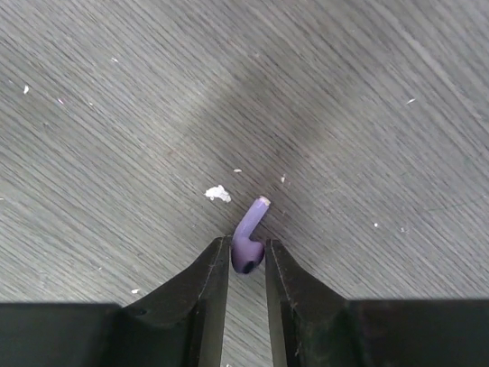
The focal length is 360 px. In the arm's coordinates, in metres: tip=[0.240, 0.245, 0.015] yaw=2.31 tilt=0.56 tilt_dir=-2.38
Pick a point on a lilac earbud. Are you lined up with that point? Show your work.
Lilac earbud: at (247, 251)
Where the gripper would land: (246, 245)
Gap right in the picture ≈ 0.001 m
Gap up in the picture ≈ -0.002 m
Picture right, in the arm's axes = (cos(yaw), sin(yaw)) = (cos(2.31), sin(2.31)) = (-0.674, 0.739)
Picture up, in the arm's axes = (-sin(yaw), cos(yaw)) = (-0.739, -0.674)
Move = gap right × picture right + gap up × picture up = 0.001 × (-0.674, 0.739) + (-0.002) × (-0.739, -0.674) = (0.001, 0.002) m
Target = tip + move = (0.240, 0.245) + (0.001, 0.002) = (0.241, 0.247) m
Distance to move = √(0.001² + 0.002²) = 0.002 m
Lined up (within 0.02 m)? 0.002 < 0.02, so yes
